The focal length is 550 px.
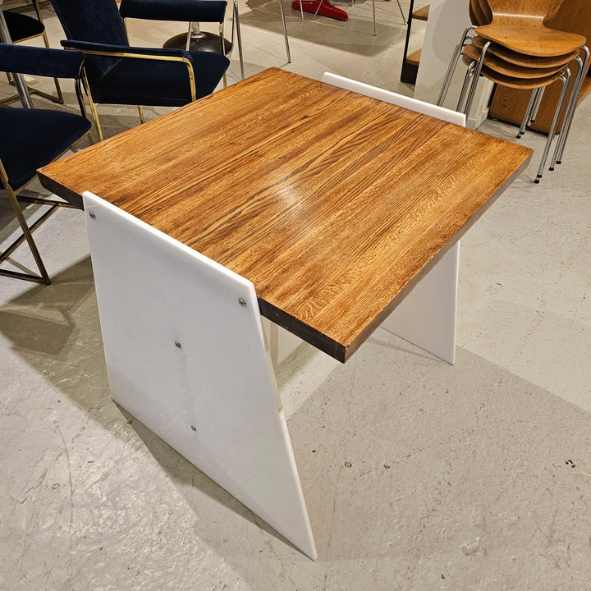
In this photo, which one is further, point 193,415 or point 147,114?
point 147,114

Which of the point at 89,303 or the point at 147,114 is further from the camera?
the point at 147,114

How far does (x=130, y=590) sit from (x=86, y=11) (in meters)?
2.20

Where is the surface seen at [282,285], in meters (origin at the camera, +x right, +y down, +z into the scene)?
(-0.02, -0.02, 0.96)

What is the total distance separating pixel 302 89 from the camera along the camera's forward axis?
5.32ft

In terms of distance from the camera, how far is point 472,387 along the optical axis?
173 cm

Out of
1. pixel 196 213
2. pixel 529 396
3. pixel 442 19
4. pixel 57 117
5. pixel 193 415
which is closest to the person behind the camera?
pixel 196 213

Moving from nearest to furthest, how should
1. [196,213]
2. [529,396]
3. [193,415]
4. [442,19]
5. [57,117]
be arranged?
[196,213], [193,415], [529,396], [57,117], [442,19]

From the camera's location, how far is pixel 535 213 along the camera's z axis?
2463 mm

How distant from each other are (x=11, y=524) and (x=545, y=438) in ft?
4.75

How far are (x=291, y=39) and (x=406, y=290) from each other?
3761 mm

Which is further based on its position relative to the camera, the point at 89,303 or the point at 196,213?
the point at 89,303

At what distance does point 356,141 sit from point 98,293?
741 millimetres

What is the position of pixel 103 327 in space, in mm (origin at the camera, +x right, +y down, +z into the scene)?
(-494, 83, 1413)

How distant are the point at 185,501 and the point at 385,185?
94 cm

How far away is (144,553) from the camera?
4.33 ft

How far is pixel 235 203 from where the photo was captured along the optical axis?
1159 millimetres

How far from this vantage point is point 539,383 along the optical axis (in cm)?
174

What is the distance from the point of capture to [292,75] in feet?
5.65

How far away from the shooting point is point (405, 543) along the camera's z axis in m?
1.35

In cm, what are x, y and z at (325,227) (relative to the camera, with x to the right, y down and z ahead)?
(6, -13, 109)

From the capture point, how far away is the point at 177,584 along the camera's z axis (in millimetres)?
1269

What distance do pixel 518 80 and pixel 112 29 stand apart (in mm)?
1793
